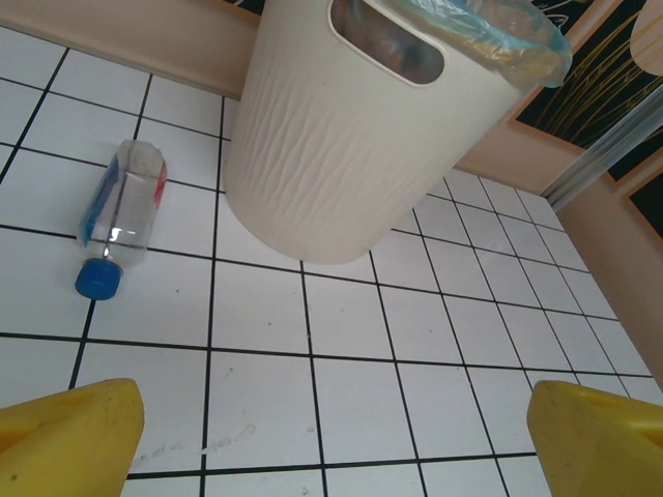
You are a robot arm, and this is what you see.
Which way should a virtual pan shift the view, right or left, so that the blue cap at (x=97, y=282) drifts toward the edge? right
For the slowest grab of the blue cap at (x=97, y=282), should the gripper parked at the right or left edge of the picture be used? right
